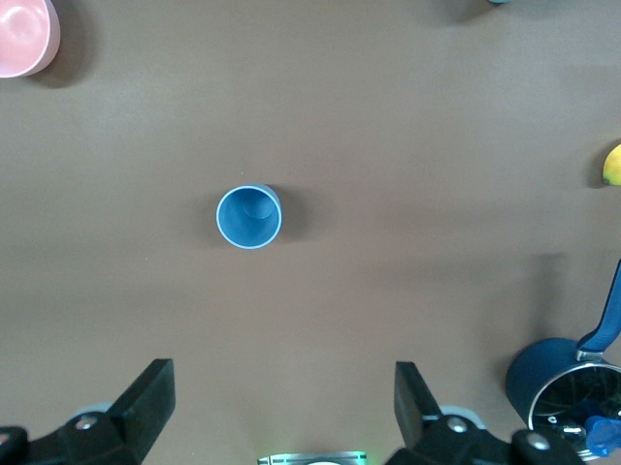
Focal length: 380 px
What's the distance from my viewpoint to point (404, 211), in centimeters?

The depth is 56.4 cm.

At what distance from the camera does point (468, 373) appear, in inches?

Looks like 25.1 in.

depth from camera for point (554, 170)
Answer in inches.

Maybe 21.6 in.

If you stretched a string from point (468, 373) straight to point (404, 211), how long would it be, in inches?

Somewhere around 12.2 in.

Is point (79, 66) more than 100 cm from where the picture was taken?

No.

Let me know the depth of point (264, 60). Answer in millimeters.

About 508 mm.

